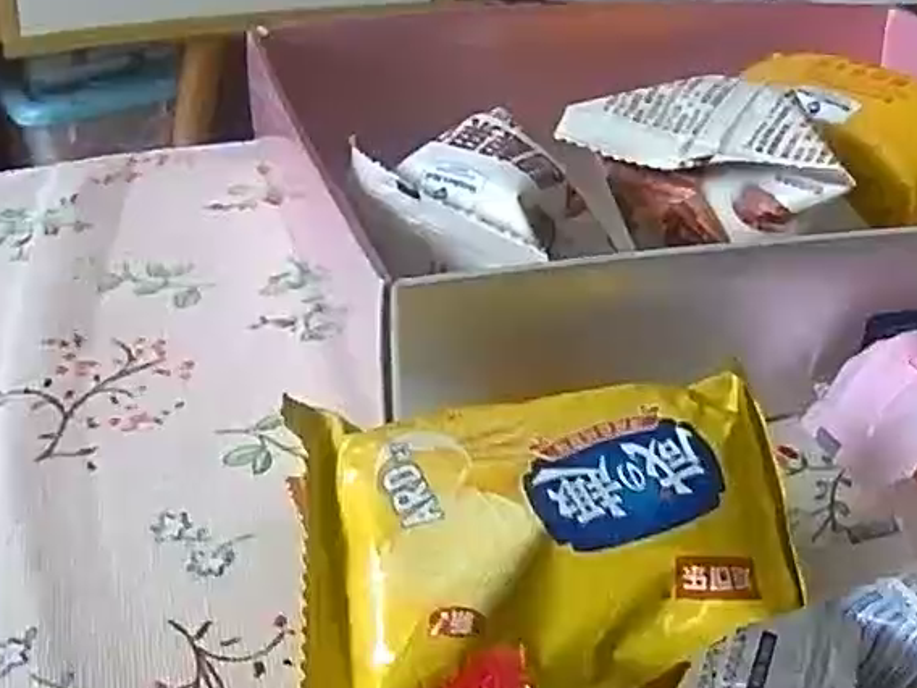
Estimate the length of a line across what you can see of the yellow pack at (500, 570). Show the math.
Physical size ≈ 8.1 cm
Edges: (305, 584), (793, 550)
Size in the image = √((793 - 305)² + (584 - 550)²) = 489 px
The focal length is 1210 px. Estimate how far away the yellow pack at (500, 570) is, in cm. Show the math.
Distance from the camera = focal length · physical size / size in the image = 1210 · 8.1 / 489 = 20.0 cm
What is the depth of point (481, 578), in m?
0.186
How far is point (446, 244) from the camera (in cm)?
25.4
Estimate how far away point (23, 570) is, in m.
0.223
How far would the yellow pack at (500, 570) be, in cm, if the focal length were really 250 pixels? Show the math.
Distance from the camera = focal length · physical size / size in the image = 250 · 8.1 / 489 = 4.1 cm
